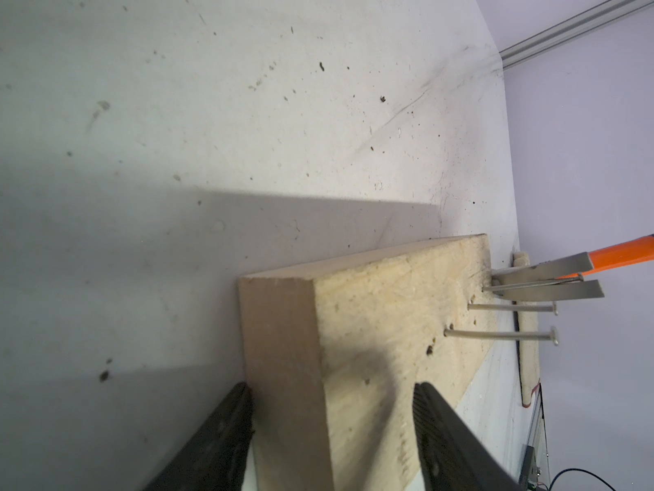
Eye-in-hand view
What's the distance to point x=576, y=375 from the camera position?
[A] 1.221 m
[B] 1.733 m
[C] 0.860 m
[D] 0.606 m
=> [D]
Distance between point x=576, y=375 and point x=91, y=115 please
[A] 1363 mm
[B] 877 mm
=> [B]
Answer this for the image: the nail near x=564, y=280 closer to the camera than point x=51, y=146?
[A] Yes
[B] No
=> [B]
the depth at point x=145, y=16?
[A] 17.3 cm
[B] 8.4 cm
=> [B]
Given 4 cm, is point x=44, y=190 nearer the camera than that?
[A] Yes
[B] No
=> [B]
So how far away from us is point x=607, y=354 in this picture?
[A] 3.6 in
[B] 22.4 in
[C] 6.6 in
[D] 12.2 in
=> [B]
